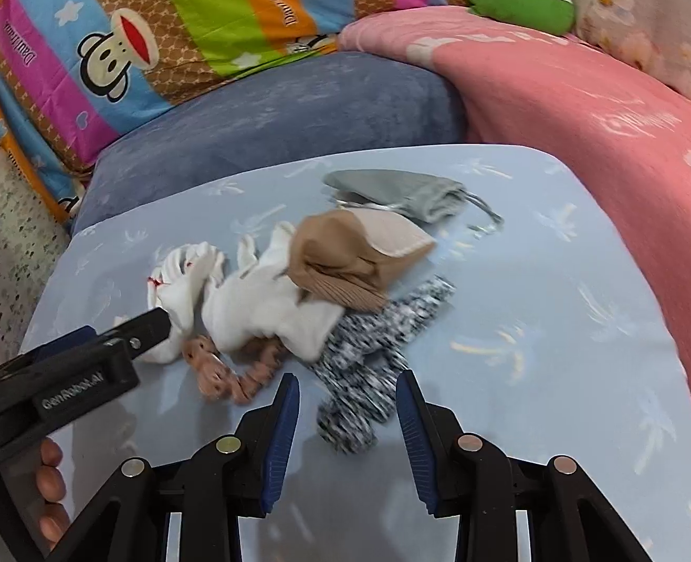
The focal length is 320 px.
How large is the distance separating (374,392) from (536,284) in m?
0.131

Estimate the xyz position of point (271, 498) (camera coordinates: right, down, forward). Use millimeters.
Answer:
(-18, 53, 65)

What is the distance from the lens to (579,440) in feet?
0.413

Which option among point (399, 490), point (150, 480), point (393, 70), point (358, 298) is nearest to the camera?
point (150, 480)

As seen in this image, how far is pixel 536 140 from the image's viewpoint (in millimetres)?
351

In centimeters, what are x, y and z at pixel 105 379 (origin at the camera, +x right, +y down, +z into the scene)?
(-8.9, 3.4, 9.2)

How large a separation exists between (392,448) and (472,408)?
0.047m

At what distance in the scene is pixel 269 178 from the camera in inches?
12.33

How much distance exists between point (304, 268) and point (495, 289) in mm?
121

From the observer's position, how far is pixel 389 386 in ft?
0.505

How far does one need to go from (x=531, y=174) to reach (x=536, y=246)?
10.0 centimetres

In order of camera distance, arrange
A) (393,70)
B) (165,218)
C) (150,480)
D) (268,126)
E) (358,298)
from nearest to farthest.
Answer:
(150,480) → (358,298) → (165,218) → (268,126) → (393,70)

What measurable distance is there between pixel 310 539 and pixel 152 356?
0.155 meters

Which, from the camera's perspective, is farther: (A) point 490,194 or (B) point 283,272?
(A) point 490,194

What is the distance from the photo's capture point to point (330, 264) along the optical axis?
0.590 ft

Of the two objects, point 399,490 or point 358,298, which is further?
point 358,298

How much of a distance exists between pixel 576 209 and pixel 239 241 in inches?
11.40

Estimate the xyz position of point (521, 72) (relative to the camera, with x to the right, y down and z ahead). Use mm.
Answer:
(247, -304, 344)

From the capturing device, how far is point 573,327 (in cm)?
16.7

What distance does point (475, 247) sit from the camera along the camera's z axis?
216 millimetres

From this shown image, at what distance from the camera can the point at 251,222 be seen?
27.2cm

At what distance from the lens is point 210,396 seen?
16.7 centimetres
